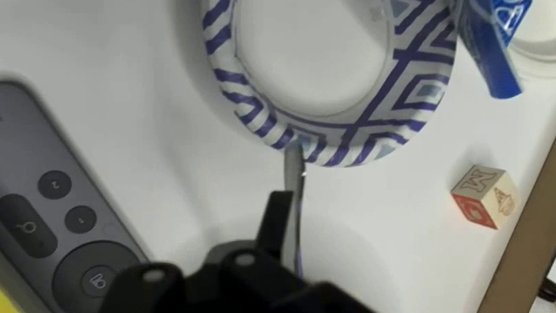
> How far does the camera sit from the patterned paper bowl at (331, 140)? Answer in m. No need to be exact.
Around 0.27 m.
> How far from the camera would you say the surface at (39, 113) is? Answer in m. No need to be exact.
Around 0.23 m.
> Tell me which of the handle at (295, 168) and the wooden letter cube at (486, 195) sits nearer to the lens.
The handle.
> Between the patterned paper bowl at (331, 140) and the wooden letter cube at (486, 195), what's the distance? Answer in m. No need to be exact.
Around 0.12 m.
